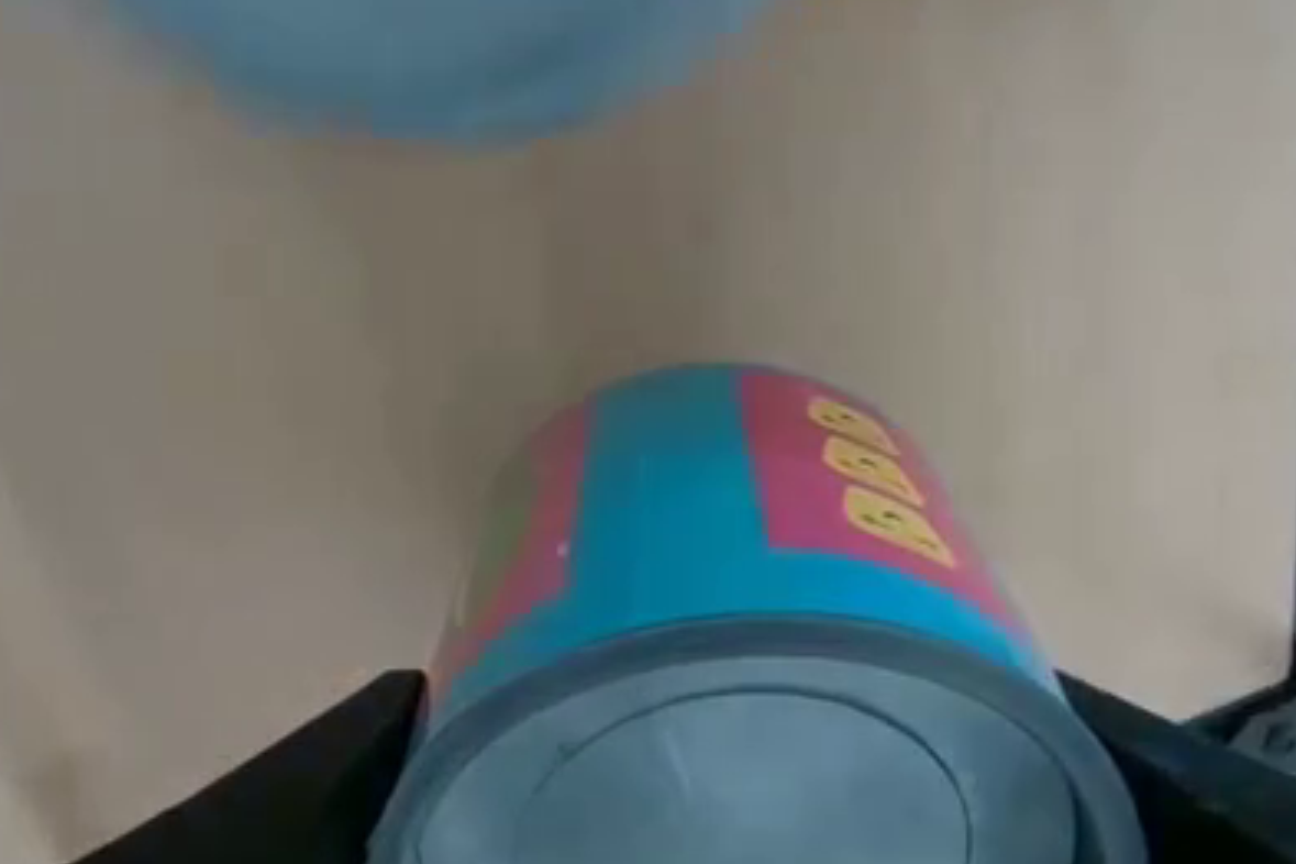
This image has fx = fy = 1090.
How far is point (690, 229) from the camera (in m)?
0.177
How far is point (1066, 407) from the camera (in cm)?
19.7
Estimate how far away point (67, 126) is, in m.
0.162
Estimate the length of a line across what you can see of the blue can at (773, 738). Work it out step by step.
Physical span ≈ 4.8 cm
Endpoints: (413, 738), (1096, 738)
Span in pixels = 1096 - 413 = 683 px
